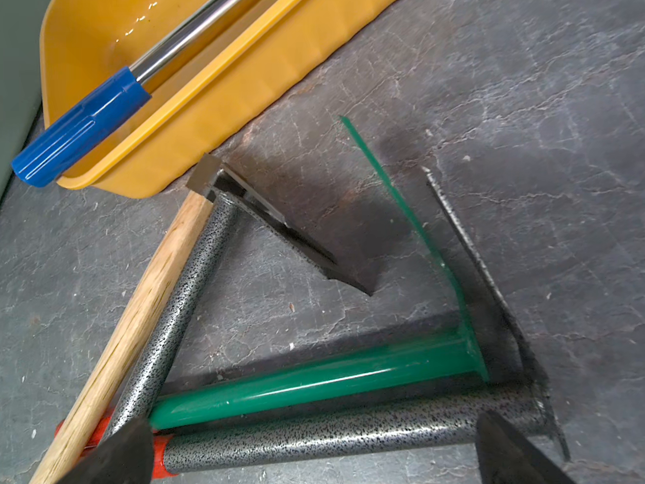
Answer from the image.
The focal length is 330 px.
Input: How far is the green hoe near <306, 380> from the end effector fingertips?
Output: about 10 cm
